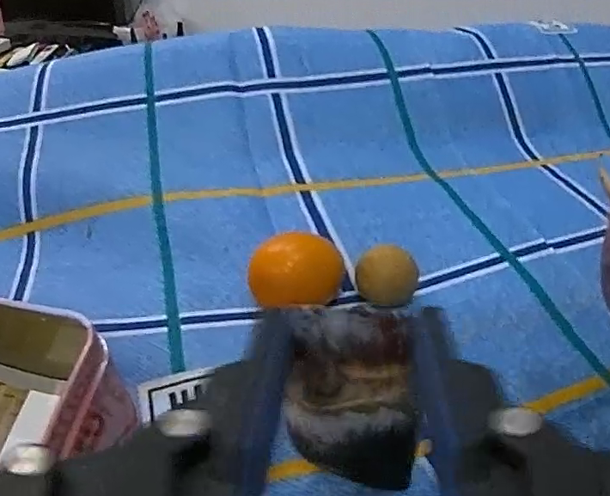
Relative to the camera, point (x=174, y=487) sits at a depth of 6.9 centimetres.
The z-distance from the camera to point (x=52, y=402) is 18.3 centimetres.
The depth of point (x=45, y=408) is 18.0 centimetres.
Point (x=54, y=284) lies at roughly 23.9 centimetres from the camera.
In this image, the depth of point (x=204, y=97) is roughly 31.2 centimetres.
